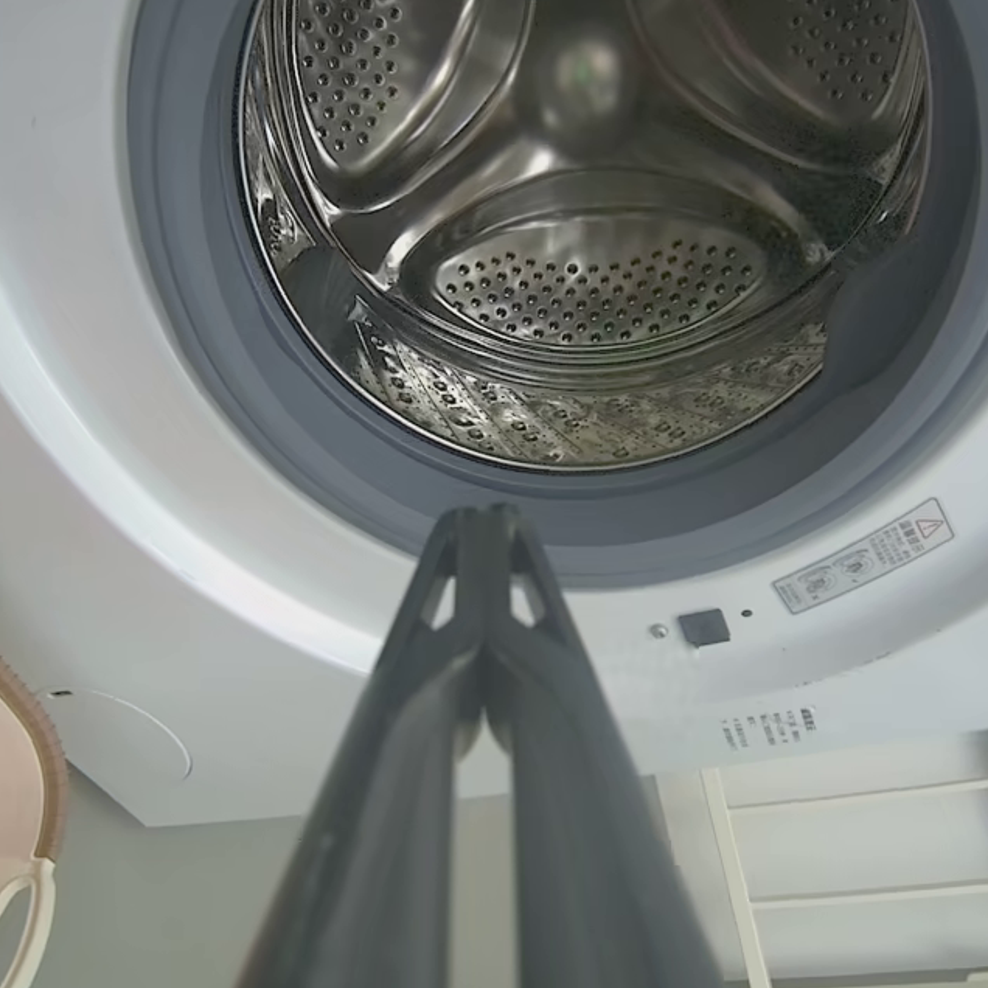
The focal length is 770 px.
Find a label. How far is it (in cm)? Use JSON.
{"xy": [917, 533], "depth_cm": 33.8}
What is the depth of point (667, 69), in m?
0.604
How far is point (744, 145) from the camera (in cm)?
63.0
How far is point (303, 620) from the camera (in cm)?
41.4
